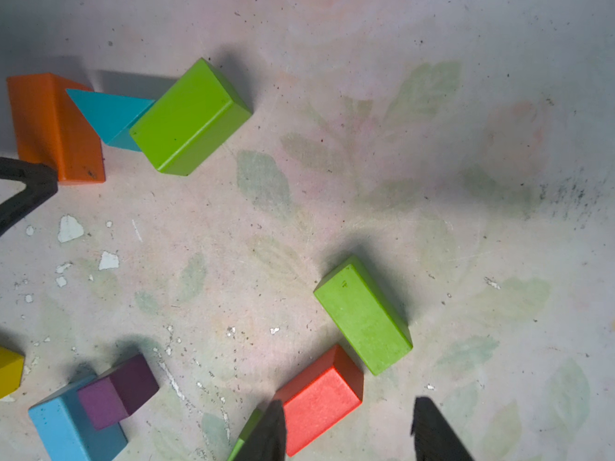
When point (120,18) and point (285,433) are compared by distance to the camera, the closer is point (285,433).
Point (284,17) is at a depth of 20.2cm.
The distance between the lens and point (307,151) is 20.8cm.
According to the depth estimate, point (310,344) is 22.3cm from the camera.
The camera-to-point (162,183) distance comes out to 23.0cm.
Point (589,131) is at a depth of 17.4cm.
